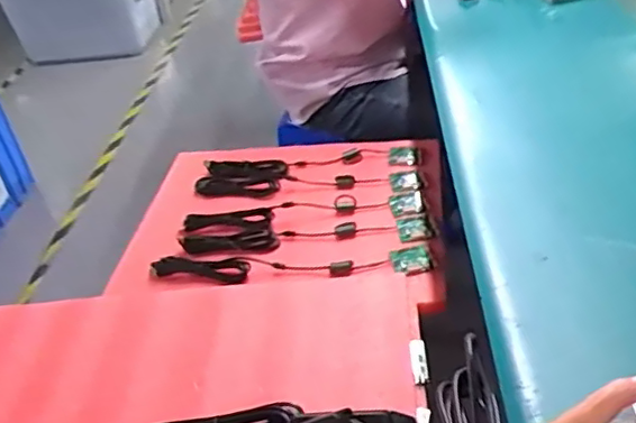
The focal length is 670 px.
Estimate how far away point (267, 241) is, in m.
1.010
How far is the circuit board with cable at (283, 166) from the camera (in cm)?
120.0
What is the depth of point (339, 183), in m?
1.135
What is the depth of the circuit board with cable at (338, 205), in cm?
108.1
